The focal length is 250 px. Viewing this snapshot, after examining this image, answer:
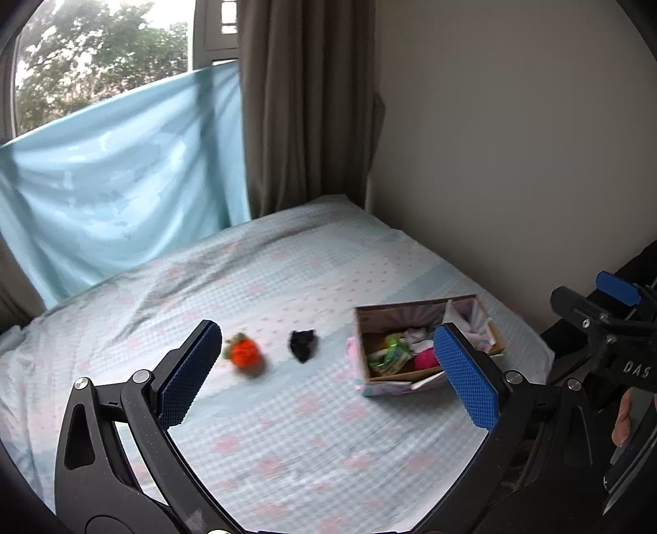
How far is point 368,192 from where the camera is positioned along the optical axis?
3.904 ft

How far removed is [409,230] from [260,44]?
37.10 inches

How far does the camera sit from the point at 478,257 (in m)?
0.822

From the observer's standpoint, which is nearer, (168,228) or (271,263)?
(271,263)

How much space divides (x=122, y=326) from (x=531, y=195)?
1277 mm

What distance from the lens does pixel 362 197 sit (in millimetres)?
1181

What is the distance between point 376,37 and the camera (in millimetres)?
768

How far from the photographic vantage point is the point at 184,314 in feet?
1.973

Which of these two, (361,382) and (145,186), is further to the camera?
(145,186)

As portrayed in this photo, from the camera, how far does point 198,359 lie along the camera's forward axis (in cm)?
8.5

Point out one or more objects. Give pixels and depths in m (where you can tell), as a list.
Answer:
- orange plush [244, 354]: 0.487 m
- bed [288, 411]: 0.438 m
- part-filled open cardboard box [363, 353]

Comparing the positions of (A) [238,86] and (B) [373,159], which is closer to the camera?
(A) [238,86]

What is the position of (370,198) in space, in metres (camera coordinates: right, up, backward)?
(0.201, 0.263, -1.198)

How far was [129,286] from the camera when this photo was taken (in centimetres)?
62.8

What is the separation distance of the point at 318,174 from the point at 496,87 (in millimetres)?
801

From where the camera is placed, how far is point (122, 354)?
466mm

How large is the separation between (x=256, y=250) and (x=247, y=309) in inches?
8.71

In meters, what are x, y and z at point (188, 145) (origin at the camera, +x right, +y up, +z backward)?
(-0.553, 0.421, -0.822)
